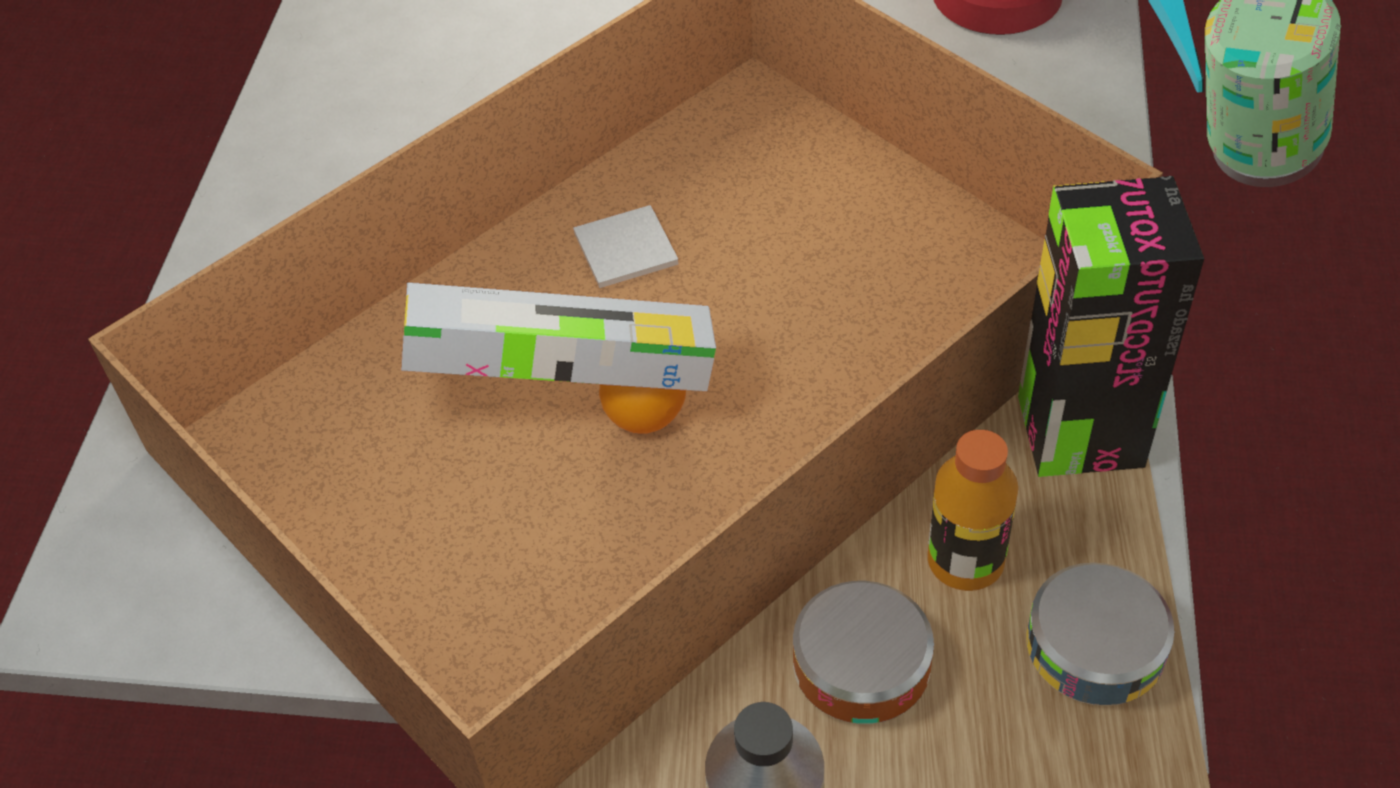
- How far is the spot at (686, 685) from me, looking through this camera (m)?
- 1.0 m
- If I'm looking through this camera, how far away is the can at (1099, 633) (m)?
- 1.0 m
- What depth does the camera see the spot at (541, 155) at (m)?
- 1.2 m
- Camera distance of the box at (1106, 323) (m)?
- 1.0 m
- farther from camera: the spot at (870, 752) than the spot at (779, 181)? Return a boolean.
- false
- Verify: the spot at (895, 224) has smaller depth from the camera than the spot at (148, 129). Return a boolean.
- true
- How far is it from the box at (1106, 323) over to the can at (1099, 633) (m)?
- 0.2 m
